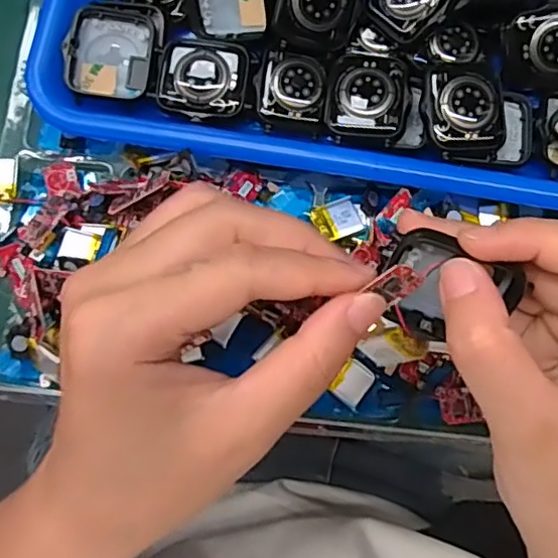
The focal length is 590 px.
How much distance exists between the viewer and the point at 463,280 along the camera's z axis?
0.176 m

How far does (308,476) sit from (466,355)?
28.9 cm

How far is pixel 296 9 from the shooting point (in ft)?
0.814

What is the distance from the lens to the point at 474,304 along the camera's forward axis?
0.172m

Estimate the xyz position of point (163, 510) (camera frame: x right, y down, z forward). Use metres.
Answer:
(-0.031, 0.064, 0.189)

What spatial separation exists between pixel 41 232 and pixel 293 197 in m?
0.113

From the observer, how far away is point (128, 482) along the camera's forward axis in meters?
0.183

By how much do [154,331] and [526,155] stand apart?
185 mm

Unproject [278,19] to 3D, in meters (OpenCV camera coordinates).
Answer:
(0.000, -0.117, 0.253)

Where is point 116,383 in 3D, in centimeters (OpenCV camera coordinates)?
(-4.0, 2.5, 16.5)

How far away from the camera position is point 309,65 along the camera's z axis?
0.262 m

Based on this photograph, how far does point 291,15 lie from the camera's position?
0.250 m

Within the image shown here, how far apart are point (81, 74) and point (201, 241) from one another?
5.40 inches

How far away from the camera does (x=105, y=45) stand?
0.274 metres

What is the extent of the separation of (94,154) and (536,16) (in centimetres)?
21.8

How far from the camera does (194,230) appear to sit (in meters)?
0.184

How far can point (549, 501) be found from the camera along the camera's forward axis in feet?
0.595

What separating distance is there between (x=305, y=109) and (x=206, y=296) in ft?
0.430
